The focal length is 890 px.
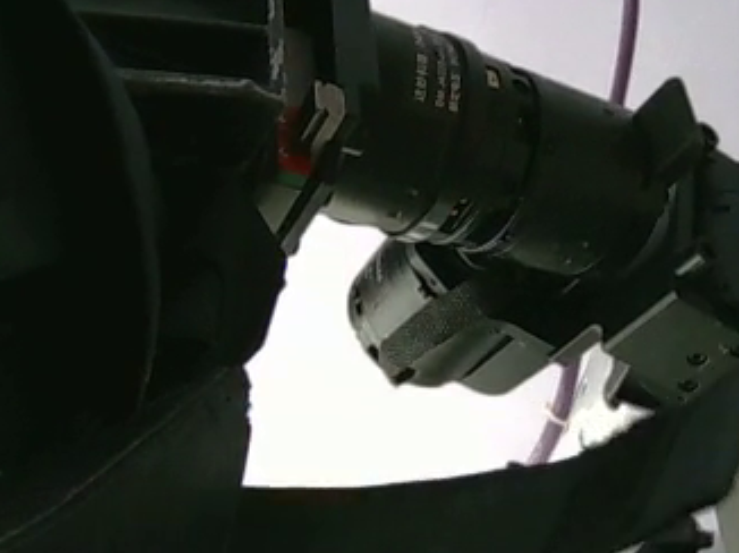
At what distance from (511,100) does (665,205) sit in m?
0.062

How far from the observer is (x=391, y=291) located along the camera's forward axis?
0.303 m

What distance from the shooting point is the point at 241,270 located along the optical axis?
0.182m

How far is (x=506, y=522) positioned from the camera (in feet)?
0.409

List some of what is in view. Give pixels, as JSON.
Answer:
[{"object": "strap", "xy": [445, 526]}]

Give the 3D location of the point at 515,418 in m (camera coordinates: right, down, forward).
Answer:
(0.137, 0.132, 0.819)

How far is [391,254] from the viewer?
0.982 feet

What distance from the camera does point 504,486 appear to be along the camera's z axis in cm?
12.8

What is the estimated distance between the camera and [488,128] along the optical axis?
0.232 metres

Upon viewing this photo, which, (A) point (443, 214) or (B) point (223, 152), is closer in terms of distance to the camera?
(B) point (223, 152)

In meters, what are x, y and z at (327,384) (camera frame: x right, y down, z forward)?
(-0.040, 0.108, 0.902)

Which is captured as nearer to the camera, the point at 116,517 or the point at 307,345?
the point at 116,517

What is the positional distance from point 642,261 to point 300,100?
126 mm

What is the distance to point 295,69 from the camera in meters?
0.194

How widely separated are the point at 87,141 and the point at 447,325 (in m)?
0.199

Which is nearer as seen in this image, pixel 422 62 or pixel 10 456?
pixel 10 456

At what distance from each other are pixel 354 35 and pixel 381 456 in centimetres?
74.9

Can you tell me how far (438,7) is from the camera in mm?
718
